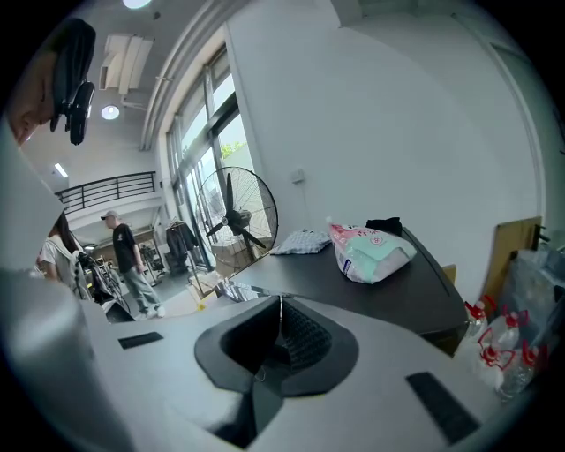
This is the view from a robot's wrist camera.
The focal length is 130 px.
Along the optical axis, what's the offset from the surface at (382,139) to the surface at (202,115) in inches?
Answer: Along the optical axis, the surface at (202,115) is offset behind the surface at (382,139) by 51.2 inches.
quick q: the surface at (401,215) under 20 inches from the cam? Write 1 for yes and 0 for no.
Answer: 0
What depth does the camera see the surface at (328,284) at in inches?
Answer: The estimated depth of the surface at (328,284) from the camera is 10.9 inches.
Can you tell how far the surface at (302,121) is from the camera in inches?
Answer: From the viewpoint of this photo, the surface at (302,121) is 31.5 inches away.
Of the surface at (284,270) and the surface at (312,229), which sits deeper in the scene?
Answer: Comparing the surface at (312,229) and the surface at (284,270), the more distant object is the surface at (312,229).
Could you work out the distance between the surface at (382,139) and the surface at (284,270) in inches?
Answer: As the crow flies, the surface at (382,139) to the surface at (284,270) is 34.4 inches.
